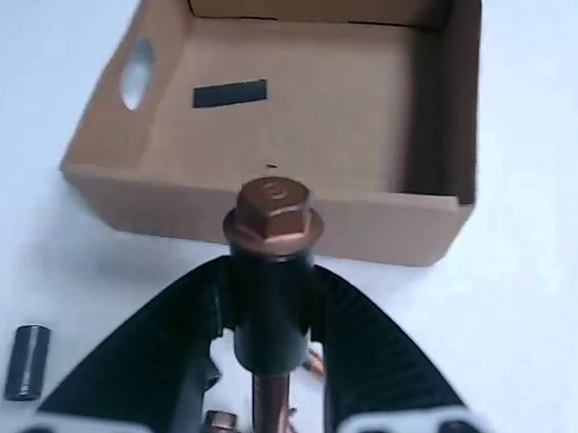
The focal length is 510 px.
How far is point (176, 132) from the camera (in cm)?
33.4
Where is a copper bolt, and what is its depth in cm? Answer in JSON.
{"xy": [273, 220], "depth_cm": 11.1}
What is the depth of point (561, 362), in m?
0.24
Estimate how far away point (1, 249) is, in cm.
30.3
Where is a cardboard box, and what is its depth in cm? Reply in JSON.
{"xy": [357, 26], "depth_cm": 36.8}
